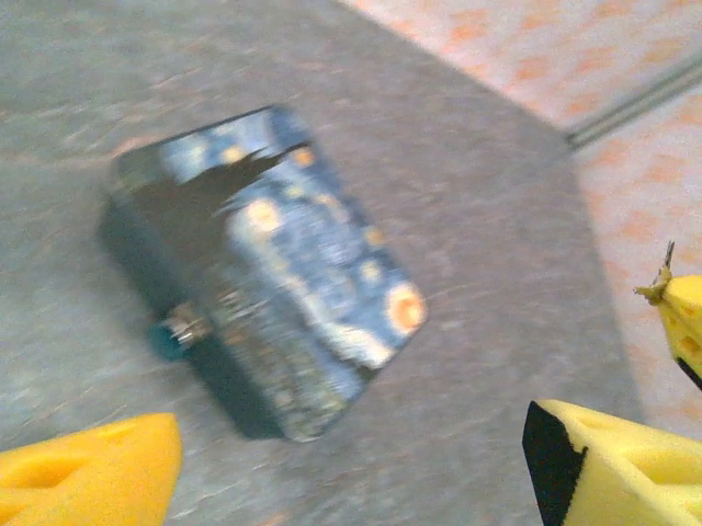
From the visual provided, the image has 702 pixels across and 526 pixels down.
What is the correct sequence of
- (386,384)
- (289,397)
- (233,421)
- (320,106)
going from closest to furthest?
(289,397) < (233,421) < (386,384) < (320,106)

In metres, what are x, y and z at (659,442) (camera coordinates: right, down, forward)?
(0.050, 0.029, 0.068)

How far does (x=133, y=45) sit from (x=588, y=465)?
1.228 feet

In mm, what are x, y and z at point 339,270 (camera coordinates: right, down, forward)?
(-4, 4, 262)

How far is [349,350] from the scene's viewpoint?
24.6 cm

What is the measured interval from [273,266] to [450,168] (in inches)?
12.95

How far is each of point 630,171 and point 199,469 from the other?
787 mm

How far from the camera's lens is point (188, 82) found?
33.6 cm

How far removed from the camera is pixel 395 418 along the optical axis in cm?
34.0

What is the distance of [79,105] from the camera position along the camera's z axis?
281mm

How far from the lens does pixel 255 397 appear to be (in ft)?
0.713

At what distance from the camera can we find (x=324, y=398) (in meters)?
0.228

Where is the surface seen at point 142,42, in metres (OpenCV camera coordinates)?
(-0.154, -0.168, 0.324)

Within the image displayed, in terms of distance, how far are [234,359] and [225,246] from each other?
5.9 cm

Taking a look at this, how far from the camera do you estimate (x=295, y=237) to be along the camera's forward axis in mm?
252

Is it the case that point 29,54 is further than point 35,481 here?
Yes

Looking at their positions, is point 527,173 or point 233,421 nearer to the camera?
point 233,421

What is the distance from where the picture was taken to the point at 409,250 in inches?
16.31

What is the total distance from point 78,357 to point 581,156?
85.0 cm

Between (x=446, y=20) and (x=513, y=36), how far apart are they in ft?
0.350

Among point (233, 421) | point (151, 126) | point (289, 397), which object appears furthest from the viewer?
point (151, 126)

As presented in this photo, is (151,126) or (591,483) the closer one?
(591,483)

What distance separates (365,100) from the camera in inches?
17.90
